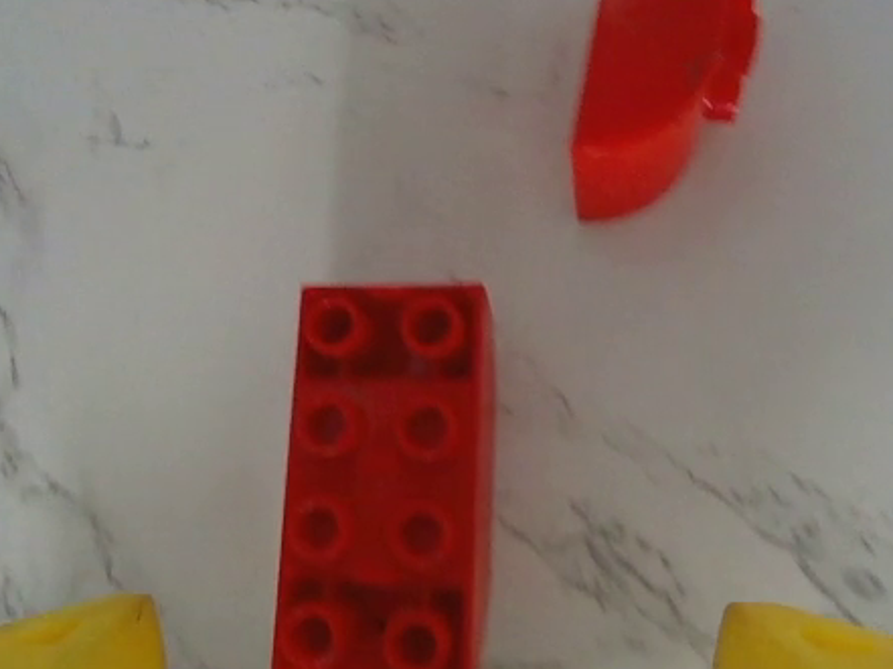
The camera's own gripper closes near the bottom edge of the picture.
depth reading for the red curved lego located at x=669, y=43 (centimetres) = 11.7
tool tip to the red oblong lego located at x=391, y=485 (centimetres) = 3.4
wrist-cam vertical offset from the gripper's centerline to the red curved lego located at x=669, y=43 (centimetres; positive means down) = -6.2
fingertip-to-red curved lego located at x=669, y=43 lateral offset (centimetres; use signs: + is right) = +3.3
